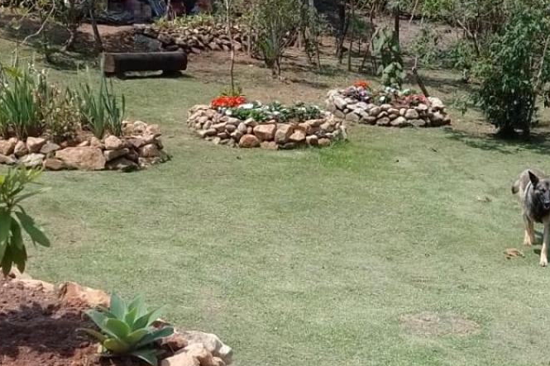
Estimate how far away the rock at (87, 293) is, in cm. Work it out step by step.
Endpoints: (58, 290), (109, 304)
Actual size ≈ 27.8 cm
Size in the image = √((109 - 58)² + (304 - 290)²) = 53 px
Focal length ≈ 960 px
Distance = focal length · actual size / size in the image = 960 · 27.8 / 53 = 503.5 cm
